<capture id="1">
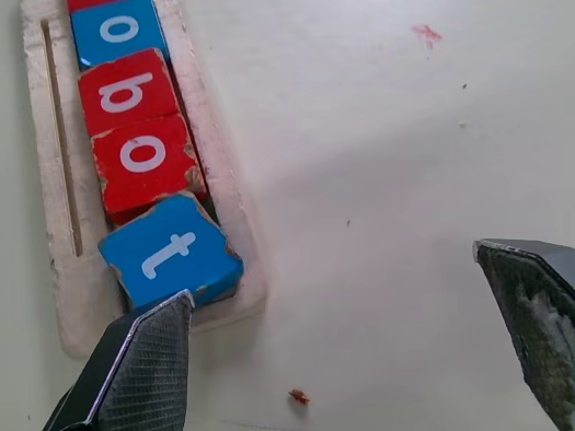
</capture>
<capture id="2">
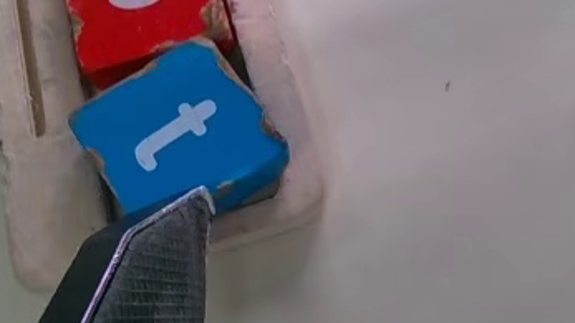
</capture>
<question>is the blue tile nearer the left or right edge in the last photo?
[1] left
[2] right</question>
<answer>1</answer>
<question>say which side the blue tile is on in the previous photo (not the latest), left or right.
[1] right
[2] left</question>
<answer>2</answer>
